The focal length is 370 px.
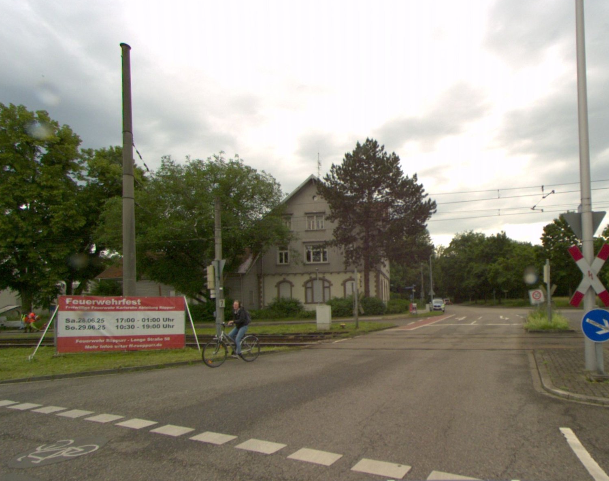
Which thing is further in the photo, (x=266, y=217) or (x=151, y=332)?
(x=266, y=217)

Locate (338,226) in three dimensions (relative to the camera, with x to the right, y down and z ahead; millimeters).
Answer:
(4072, -1482, 40267)

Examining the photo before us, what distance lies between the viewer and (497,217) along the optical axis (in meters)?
14.6

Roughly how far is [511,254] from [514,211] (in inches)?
2102

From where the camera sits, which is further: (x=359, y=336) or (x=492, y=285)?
(x=492, y=285)

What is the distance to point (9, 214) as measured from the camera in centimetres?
4263

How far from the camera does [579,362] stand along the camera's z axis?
7162 millimetres

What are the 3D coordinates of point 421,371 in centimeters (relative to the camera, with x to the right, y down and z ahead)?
(271, 298, 781)

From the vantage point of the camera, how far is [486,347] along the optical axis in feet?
37.6

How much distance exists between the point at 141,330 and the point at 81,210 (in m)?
36.4

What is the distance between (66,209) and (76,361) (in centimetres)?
3575

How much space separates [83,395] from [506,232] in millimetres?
69733

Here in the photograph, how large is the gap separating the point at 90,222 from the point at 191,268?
642 inches

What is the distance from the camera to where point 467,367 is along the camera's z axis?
7.91 metres

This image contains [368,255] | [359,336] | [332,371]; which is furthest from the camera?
[368,255]

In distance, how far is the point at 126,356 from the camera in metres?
13.7

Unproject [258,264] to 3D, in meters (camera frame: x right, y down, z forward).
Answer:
(-4.31, 2.75, 42.10)

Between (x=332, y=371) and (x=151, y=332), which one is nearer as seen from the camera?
(x=332, y=371)

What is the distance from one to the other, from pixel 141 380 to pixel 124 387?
0.76m

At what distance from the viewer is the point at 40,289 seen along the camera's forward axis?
4493 cm

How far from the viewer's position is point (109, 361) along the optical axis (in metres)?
12.8

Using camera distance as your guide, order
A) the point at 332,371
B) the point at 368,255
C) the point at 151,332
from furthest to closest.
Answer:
1. the point at 368,255
2. the point at 151,332
3. the point at 332,371

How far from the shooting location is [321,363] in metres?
10.1
